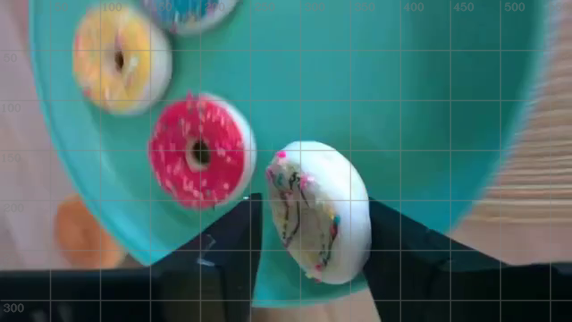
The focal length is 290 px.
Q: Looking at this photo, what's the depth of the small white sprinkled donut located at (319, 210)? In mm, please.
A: 85
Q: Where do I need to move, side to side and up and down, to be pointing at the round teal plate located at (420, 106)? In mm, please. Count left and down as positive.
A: (-39, -37)
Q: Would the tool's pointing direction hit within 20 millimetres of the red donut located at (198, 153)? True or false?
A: false
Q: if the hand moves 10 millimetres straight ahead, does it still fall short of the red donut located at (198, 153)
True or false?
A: true
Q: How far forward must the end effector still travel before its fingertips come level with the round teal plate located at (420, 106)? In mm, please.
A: 10
